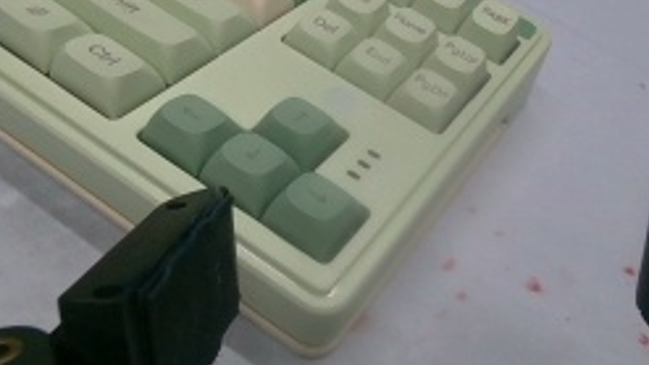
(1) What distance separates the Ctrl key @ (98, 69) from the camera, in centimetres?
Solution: Approx. 14.0 centimetres.
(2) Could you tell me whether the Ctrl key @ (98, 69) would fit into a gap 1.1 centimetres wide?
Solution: No.
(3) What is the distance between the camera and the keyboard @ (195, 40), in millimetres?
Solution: Approx. 157 millimetres.
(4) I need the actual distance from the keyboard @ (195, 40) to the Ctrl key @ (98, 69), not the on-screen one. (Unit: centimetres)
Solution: Approx. 2.8 centimetres.
